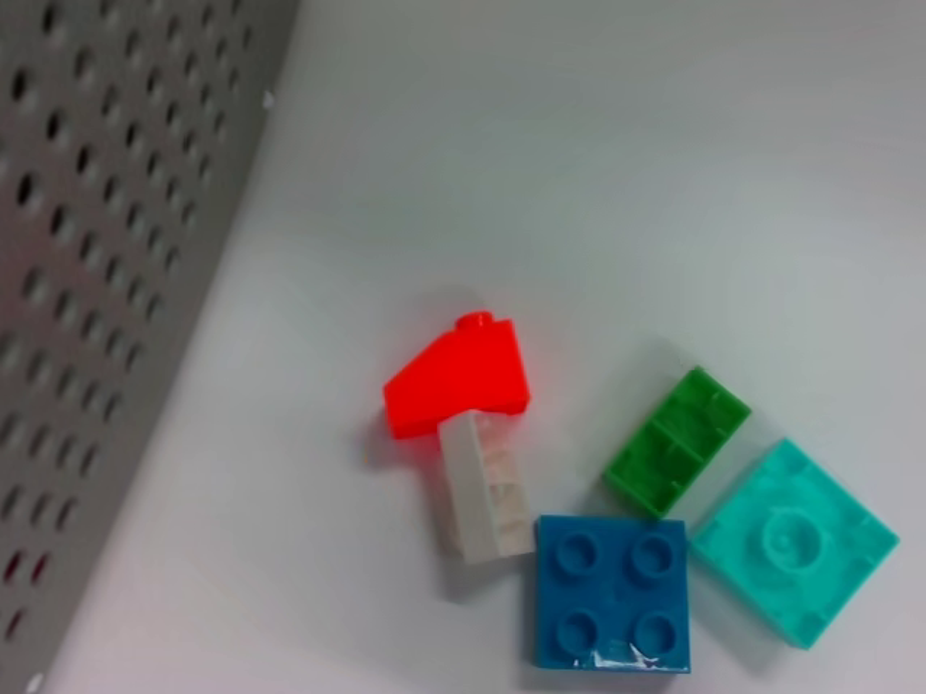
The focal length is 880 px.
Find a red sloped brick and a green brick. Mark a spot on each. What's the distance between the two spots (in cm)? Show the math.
Red sloped brick: at (457, 379), depth ~ 19.1 cm
Green brick: at (674, 440), depth ~ 18.9 cm
Difference in the image plane ~ 4.8 cm
Depth difference = 19.1 - 18.9 = 0.2 cm
Straight-line distance = sqrt(difference in the image plane**2 + depth difference**2) = sqrt(4.8**2 + 0.2**2) = 4.8 cm
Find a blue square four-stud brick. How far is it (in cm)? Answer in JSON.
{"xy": [614, 593], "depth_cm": 18.4}
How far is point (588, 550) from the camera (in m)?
0.187
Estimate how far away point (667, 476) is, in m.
0.191
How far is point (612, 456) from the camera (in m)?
0.201
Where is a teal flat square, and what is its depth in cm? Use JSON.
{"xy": [790, 540], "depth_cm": 18.6}
